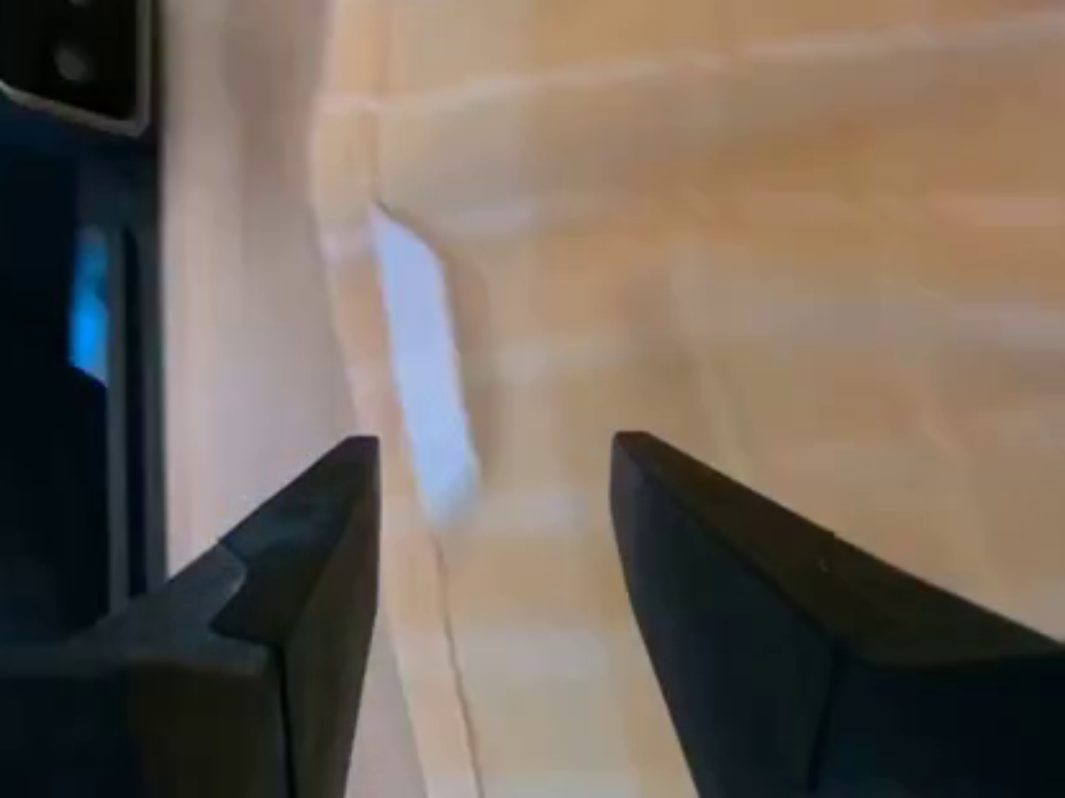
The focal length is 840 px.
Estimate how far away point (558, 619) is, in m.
0.167
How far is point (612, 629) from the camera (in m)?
0.163
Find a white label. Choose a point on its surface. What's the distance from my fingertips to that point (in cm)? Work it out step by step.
Where the fingertips would meet: pixel (500, 482), depth ≈ 10.9 cm
White label: pixel (424, 363), depth ≈ 18.0 cm
Forward = object depth - fingertip depth = 18.0 - 10.9 = 7.1 cm
Right of the fingertips ≈ -0.9 cm
Down from the fingertips ≈ -1.4 cm
Straight-line distance = sqrt(forward^2 + right^2 + down^2) = sqrt(7.1^2 + (-0.9)^2 + (-1.4)^2) = 7.3 cm
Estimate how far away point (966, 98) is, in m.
0.139
